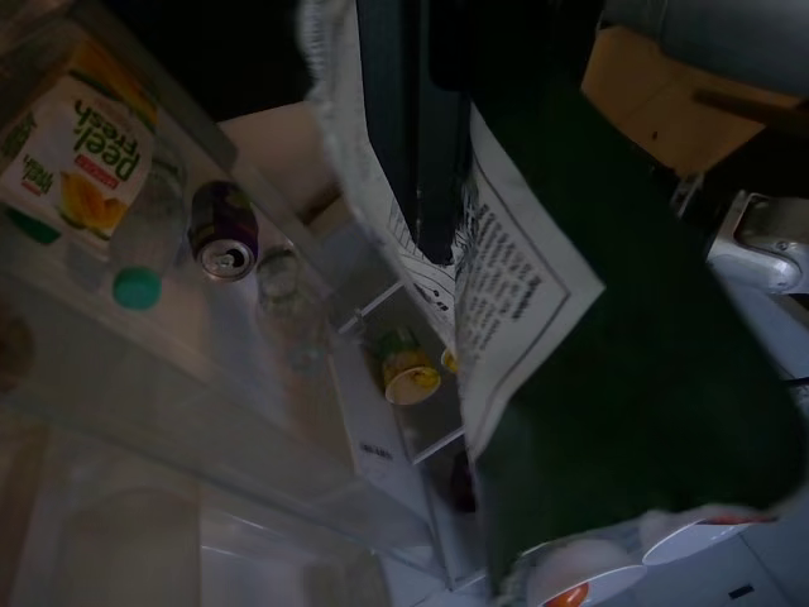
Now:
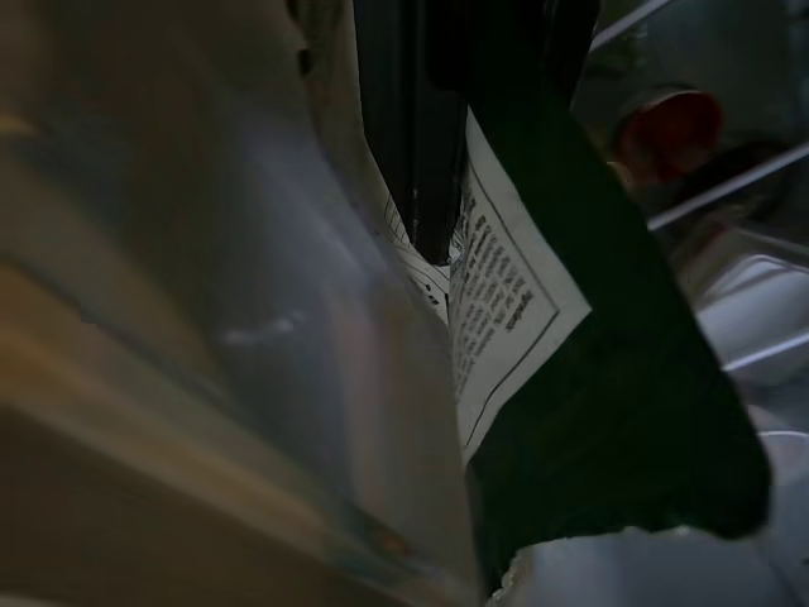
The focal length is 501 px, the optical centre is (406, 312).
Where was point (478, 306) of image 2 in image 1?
moved
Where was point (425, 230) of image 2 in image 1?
on the gripper
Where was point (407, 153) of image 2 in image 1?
on the gripper
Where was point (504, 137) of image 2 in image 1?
on the gripper
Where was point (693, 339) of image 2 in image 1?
on the gripper
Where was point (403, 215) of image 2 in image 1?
on the gripper
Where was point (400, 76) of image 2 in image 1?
on the gripper
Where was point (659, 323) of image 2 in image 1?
on the gripper
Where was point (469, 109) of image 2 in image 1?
on the gripper
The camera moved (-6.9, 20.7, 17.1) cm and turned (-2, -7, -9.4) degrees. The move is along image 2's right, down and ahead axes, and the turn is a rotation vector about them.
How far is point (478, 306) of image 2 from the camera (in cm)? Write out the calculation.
Match in image 1: it moved, so can't triangulate
Depth ≈ 7.3 cm
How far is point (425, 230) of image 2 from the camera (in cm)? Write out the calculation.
Match in image 1: it moves with the camera, so can't triangulate
Depth ≈ 8.2 cm
